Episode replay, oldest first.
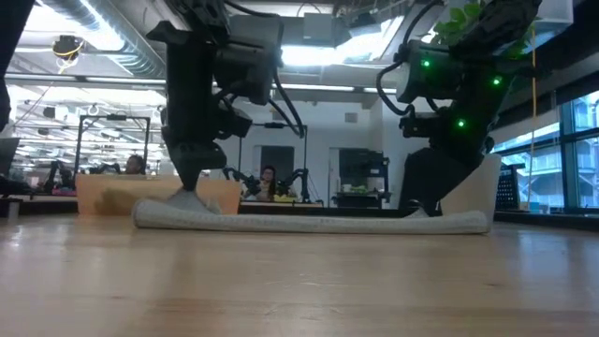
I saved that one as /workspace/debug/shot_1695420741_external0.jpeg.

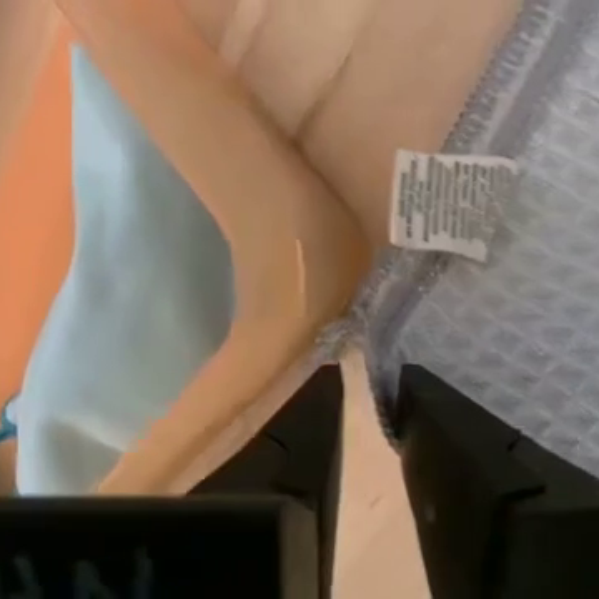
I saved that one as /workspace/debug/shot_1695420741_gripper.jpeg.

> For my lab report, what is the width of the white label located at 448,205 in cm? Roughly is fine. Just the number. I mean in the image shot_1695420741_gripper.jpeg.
3
